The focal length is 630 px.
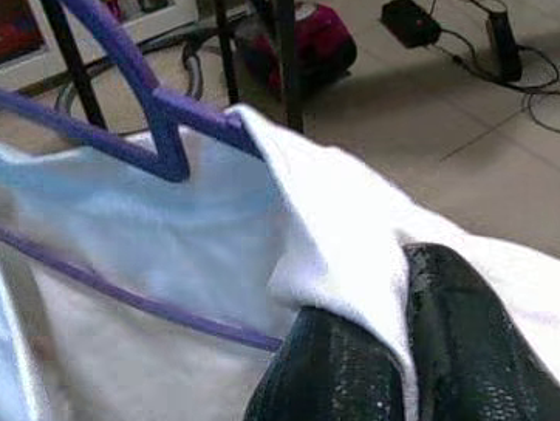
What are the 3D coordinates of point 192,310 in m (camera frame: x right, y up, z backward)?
(-0.023, -0.027, -0.172)

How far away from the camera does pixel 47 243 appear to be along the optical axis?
0.207m

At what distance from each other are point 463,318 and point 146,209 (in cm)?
11.7

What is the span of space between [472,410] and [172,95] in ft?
0.285

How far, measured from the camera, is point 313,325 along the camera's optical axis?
0.069 metres

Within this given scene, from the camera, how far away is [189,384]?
0.583 feet

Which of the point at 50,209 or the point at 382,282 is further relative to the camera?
the point at 50,209

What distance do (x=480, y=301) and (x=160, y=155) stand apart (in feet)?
0.306

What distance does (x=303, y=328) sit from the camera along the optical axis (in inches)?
2.76

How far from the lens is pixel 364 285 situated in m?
0.076

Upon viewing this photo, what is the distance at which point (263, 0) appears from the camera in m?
0.936

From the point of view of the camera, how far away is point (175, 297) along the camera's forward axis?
17.5 cm

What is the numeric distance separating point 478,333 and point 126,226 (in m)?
0.131

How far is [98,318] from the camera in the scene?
0.652 ft

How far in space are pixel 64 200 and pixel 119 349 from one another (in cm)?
4.8

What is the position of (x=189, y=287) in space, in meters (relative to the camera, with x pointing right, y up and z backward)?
(-0.024, -0.020, -0.170)

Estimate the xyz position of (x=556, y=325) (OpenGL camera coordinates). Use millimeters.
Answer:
(50, -21, -109)

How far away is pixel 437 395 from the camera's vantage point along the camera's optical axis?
0.064 m

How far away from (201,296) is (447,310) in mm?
105
